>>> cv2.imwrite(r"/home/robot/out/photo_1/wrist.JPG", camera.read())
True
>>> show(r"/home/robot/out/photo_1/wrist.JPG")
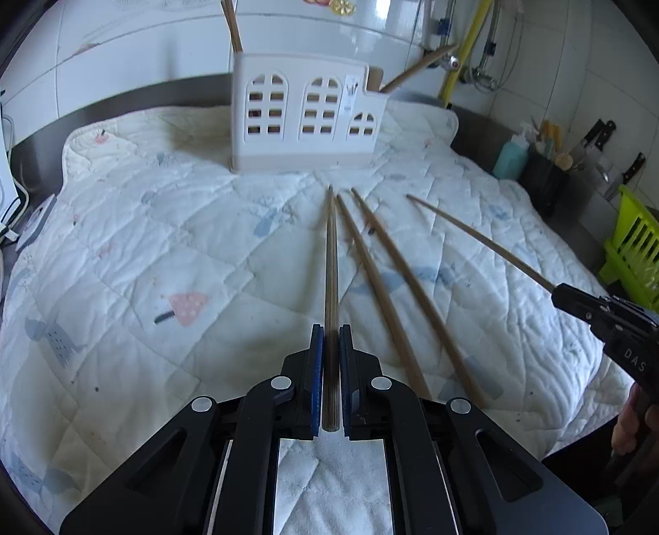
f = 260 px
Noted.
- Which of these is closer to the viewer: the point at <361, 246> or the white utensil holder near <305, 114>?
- The point at <361, 246>, it seems.
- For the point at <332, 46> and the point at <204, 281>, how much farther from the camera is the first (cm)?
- My estimate is 16.1 cm.
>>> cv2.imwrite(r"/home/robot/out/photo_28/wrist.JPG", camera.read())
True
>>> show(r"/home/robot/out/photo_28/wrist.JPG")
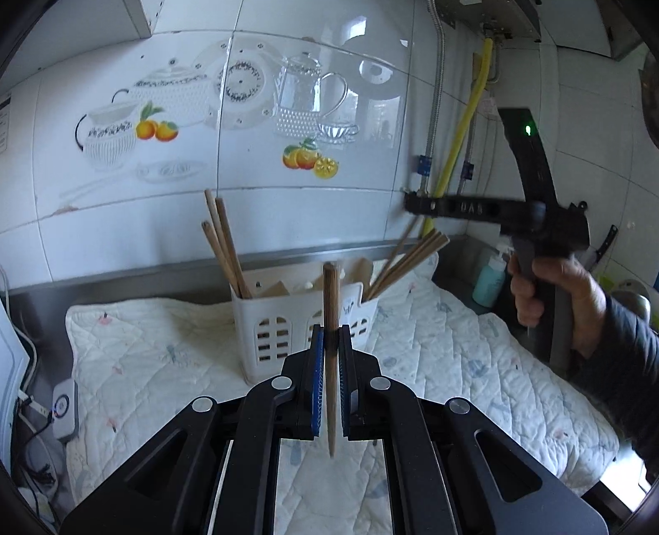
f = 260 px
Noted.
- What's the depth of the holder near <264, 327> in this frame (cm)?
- It's roughly 26.9 cm from the lens.
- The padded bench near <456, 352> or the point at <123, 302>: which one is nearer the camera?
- The point at <123, 302>, by the look of it.
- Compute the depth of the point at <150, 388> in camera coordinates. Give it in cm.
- Maybe 25.7 cm.
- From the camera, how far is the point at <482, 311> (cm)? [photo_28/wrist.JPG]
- Approximately 54.4 cm.
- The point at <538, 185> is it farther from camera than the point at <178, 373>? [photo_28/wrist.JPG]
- No
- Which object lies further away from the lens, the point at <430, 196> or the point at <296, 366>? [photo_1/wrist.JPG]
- The farther one is the point at <430, 196>.
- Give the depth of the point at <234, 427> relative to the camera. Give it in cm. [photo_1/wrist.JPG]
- Somewhere near 6.2 cm.
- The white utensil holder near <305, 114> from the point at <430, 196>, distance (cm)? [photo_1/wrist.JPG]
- Close to 18.0 cm.
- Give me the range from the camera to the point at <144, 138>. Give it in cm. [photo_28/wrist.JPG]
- About 24.9 cm from the camera.
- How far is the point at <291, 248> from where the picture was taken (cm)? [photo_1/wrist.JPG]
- 19.4 cm, roughly.
